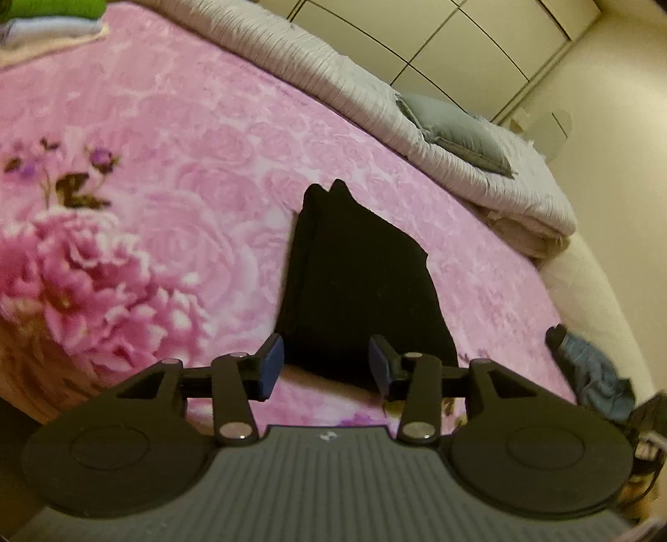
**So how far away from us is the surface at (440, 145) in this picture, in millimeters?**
That's 904 millimeters.

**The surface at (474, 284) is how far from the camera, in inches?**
The surface at (474, 284) sits about 25.9 inches away.

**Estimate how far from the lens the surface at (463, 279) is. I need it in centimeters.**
Depth: 63.1 centimeters.

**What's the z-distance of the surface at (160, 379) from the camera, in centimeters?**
The depth is 7.8 centimeters.

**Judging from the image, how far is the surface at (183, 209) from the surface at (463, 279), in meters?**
Roughly 0.557 meters.

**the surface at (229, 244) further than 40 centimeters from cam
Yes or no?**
no

